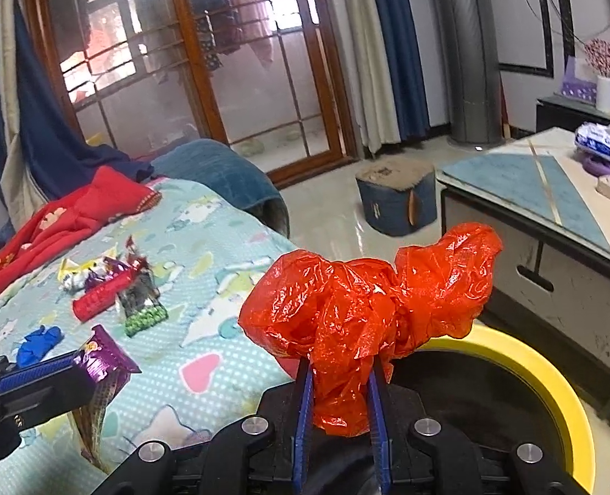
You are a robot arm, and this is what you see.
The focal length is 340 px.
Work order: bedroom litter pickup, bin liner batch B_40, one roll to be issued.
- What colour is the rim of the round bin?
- The rim of the round bin is yellow.
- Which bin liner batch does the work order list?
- The work order lists bin liner batch B_40.
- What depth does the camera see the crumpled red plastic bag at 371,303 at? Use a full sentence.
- The camera depth at the crumpled red plastic bag at 371,303 is 0.111 meters.
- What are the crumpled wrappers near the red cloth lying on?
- They are lying on the bed, on top of its patterned sheet.
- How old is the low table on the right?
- Can't tell from the photo.
